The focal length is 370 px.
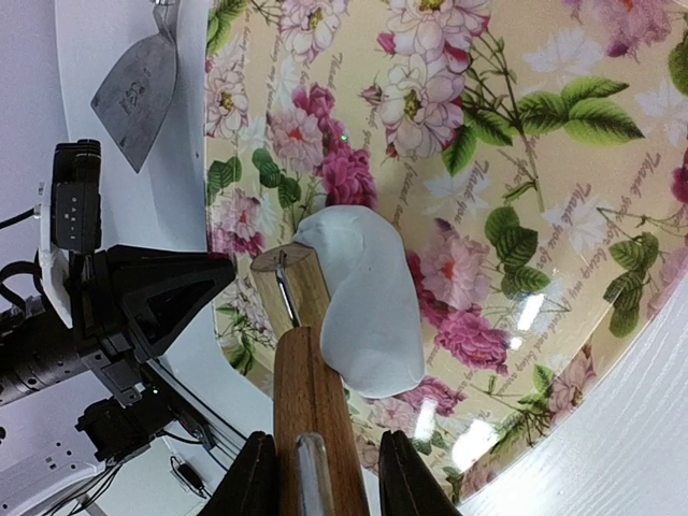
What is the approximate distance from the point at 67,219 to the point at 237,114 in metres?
0.101

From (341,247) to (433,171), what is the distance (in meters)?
0.052

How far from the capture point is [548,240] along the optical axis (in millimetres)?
114

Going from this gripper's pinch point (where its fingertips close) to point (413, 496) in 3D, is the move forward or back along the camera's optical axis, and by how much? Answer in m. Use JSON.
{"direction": "back", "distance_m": 0.031}

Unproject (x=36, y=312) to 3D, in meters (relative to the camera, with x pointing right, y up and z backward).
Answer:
(-0.181, -0.032, -0.171)

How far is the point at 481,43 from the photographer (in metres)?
0.102

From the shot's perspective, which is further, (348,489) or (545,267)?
(545,267)

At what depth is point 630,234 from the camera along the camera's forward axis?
95 mm

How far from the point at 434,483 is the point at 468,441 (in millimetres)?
132

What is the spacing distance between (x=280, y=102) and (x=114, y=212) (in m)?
0.283

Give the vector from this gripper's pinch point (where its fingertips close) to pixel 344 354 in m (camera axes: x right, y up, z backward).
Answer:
(0.001, 0.020, -0.026)

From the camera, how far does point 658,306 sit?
86mm

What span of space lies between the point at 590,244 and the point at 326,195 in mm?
113

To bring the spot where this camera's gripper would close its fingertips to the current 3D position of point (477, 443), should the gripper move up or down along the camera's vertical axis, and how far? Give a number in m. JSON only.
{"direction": "down", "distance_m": 0.050}

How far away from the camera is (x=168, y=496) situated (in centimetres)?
80.8

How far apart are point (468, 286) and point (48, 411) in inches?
28.28

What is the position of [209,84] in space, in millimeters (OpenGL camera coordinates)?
(-68, 94, -177)

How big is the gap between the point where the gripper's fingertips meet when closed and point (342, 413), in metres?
0.009

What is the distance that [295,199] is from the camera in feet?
0.594

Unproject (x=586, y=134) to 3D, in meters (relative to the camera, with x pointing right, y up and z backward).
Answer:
(0.078, 0.039, -0.093)

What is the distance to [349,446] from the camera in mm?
86

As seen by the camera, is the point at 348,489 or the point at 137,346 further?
the point at 137,346

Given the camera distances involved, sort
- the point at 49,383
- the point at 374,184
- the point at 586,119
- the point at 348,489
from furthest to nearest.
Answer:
1. the point at 49,383
2. the point at 374,184
3. the point at 586,119
4. the point at 348,489

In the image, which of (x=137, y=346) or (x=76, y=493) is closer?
(x=137, y=346)

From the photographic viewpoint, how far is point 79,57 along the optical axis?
0.276 meters

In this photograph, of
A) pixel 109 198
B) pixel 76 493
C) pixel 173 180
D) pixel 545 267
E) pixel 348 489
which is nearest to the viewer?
pixel 348 489

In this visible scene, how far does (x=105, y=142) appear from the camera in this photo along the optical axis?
298 mm
